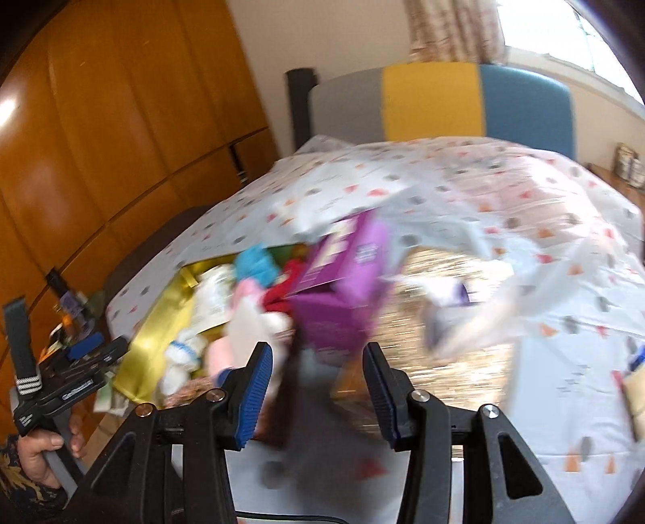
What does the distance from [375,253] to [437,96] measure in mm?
850

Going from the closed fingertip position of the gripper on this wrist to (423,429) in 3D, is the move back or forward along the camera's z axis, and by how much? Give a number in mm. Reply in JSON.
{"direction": "back", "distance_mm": 71}

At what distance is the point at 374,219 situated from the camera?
210mm

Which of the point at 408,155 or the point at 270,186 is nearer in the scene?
the point at 408,155

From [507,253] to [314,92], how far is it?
3.541 ft

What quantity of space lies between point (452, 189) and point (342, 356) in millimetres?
525

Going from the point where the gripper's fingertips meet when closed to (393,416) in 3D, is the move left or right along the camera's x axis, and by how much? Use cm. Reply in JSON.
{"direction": "right", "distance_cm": 2.3}

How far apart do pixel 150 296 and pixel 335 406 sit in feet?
1.659

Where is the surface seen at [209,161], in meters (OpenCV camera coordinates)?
(-0.574, -0.644, 1.128)

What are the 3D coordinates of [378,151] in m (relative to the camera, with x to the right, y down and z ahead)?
(0.216, -0.457, 0.765)

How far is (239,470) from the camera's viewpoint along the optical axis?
19.2cm

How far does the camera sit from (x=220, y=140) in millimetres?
1138

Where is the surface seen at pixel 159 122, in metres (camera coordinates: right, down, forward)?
(-0.751, -0.759, 0.824)

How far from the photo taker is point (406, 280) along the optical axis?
0.650ft

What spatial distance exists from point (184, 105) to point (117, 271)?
0.879m

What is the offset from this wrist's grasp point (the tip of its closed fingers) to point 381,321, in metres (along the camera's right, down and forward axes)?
(0.047, -0.006, 0.048)

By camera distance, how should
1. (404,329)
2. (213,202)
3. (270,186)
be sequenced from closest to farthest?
(404,329) < (270,186) < (213,202)

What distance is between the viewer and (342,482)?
0.555 ft

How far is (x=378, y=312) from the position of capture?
185mm

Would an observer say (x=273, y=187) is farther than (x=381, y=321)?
Yes

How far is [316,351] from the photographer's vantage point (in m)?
0.251

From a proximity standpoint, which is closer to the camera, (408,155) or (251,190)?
(408,155)

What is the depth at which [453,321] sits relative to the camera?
5.73 inches

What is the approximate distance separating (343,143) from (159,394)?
3.411 feet

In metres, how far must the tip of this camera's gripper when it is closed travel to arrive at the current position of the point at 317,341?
0.104

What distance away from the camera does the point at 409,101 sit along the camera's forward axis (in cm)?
68.9

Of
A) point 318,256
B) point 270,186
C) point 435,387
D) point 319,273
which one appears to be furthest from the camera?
point 270,186
